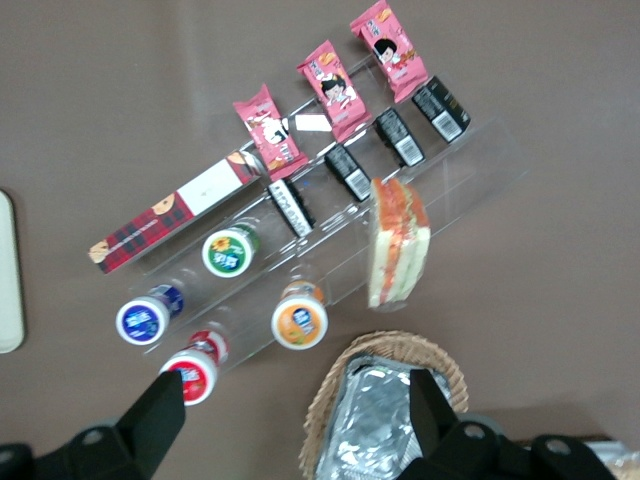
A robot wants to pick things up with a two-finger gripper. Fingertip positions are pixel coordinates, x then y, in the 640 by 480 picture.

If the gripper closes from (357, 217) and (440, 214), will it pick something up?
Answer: Yes

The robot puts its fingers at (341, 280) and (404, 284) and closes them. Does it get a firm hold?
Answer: No

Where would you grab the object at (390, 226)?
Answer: [[362, 253], [435, 250]]

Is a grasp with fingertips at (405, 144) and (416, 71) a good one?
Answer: No

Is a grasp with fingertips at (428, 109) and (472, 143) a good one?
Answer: No

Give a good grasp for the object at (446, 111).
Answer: [[420, 133], [461, 96]]

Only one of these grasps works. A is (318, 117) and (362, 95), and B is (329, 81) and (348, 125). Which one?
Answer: A

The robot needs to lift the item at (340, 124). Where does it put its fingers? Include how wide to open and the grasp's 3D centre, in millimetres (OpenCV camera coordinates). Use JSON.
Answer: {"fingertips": [[313, 108], [354, 83]], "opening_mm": 68, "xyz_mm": [14, -206, 547]}

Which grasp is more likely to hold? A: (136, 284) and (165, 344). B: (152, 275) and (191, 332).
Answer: A

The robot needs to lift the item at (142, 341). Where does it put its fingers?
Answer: [[132, 290], [171, 339]]

